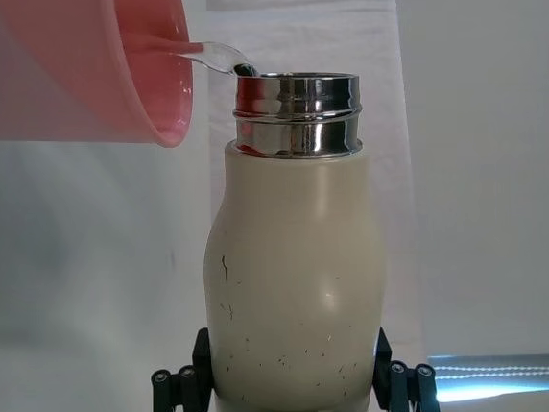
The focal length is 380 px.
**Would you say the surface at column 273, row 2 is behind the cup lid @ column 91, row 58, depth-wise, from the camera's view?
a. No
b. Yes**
b

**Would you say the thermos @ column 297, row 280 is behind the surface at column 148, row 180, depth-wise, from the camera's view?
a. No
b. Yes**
a

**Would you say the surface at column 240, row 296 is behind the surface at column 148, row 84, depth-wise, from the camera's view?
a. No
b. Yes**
a

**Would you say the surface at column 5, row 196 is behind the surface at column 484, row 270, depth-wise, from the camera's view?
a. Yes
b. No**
b

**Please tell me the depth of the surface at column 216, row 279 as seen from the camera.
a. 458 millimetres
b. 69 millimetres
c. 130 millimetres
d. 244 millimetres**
c

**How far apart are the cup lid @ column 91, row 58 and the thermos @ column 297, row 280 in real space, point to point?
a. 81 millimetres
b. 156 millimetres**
a

